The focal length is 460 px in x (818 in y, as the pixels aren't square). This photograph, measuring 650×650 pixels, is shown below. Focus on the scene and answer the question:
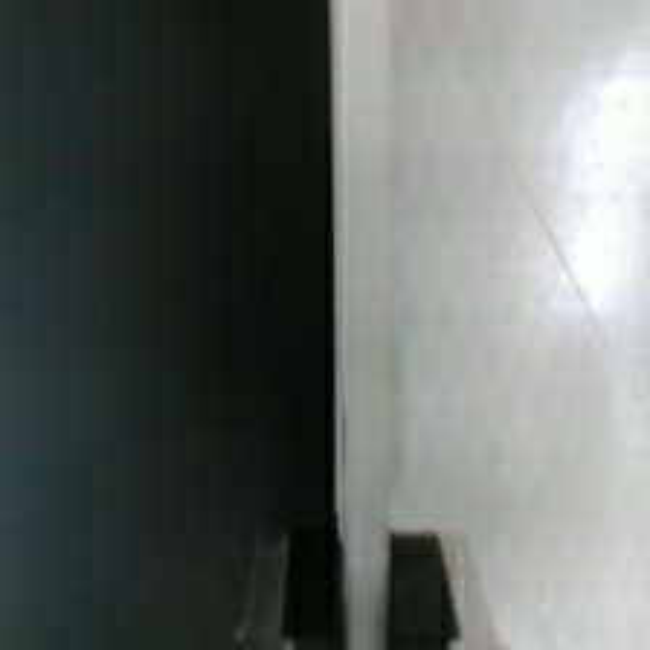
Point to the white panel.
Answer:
(494, 291)

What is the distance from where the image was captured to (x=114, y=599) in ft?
0.392

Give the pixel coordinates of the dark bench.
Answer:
(146,291)
